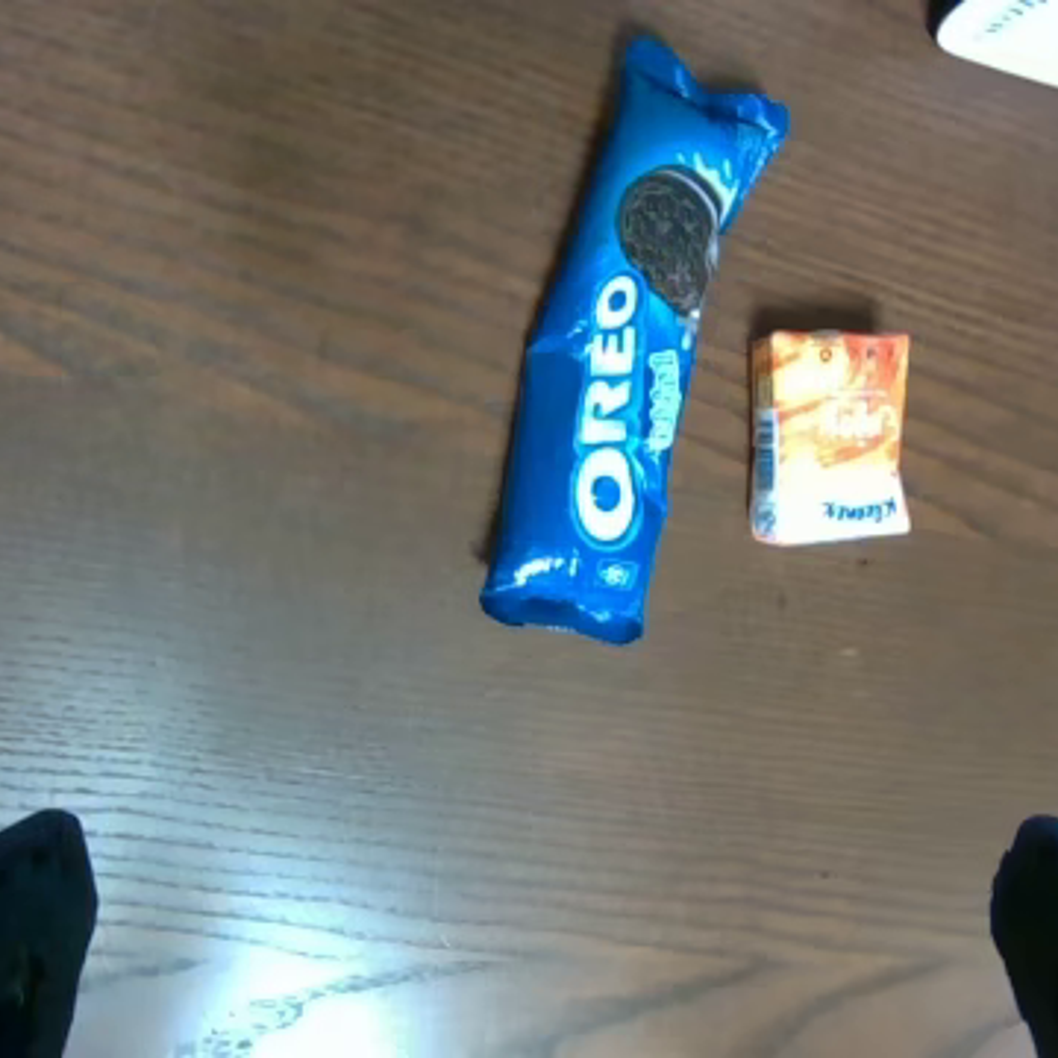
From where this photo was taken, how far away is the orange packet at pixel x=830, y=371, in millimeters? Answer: 331 mm.
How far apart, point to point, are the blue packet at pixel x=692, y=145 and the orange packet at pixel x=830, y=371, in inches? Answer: 3.5 in.
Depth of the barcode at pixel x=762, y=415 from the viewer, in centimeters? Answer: 33.8 cm.
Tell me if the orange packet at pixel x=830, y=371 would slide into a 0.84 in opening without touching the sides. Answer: No.
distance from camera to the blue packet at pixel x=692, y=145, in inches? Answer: 12.2 in.
